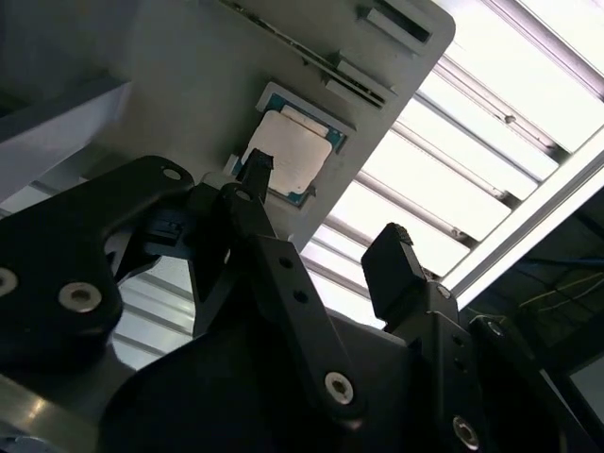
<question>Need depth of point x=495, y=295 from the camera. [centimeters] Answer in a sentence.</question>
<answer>I'd say 132 centimeters.</answer>
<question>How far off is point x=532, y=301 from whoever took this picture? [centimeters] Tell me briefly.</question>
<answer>Approximately 133 centimeters.</answer>
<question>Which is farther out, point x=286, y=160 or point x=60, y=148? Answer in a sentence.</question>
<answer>Point x=286, y=160 sits farther back.</answer>
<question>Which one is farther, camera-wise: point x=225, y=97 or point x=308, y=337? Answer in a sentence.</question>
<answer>It's point x=225, y=97.</answer>
